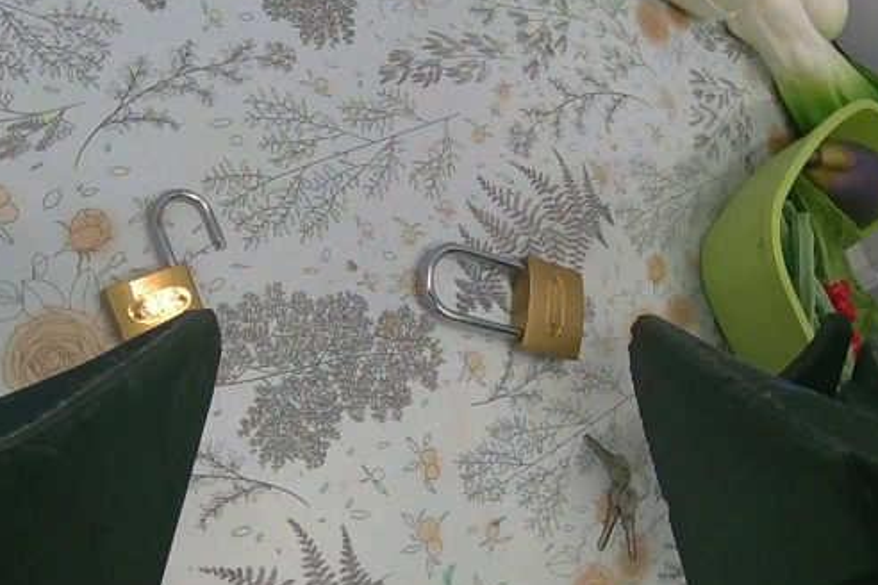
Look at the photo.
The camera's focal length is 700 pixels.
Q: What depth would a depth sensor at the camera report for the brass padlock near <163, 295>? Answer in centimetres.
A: 30.4 cm
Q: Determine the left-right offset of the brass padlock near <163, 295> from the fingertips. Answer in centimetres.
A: 11.5 cm left
